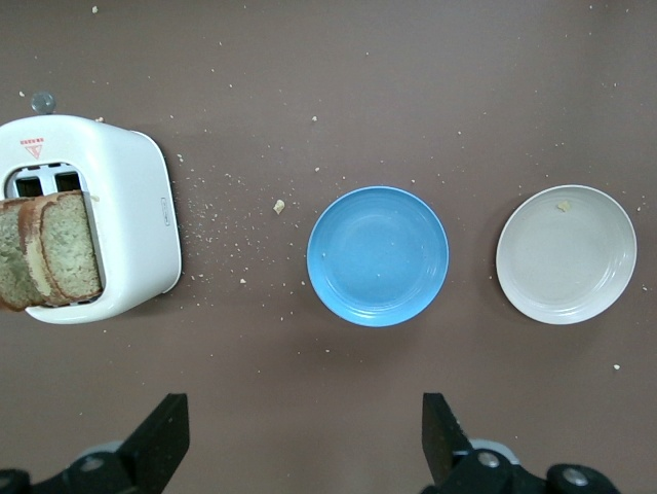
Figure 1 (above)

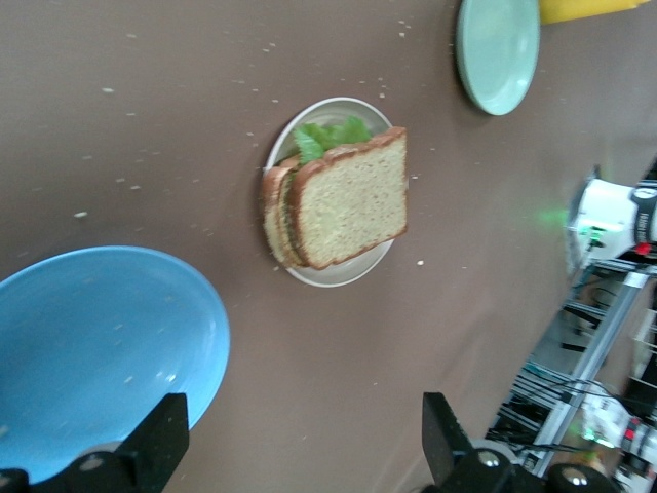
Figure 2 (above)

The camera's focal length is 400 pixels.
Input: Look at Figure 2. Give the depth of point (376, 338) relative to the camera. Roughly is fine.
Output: Approximately 546 mm.
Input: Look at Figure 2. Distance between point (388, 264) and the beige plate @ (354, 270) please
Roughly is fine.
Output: Approximately 78 mm.
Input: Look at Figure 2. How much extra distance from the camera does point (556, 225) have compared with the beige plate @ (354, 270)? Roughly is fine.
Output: Approximately 397 mm.
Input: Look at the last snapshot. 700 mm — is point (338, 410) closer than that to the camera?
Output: Yes.
